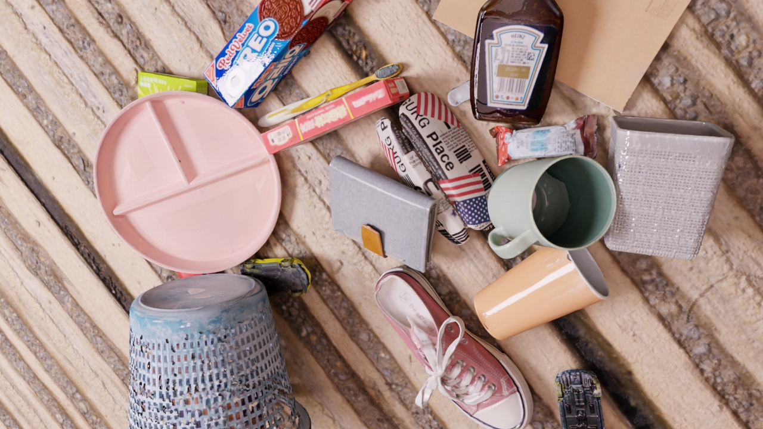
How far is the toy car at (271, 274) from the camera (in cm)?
69.0
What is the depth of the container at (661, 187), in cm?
50.6
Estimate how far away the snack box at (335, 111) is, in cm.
59.0
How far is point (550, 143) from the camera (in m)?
0.542
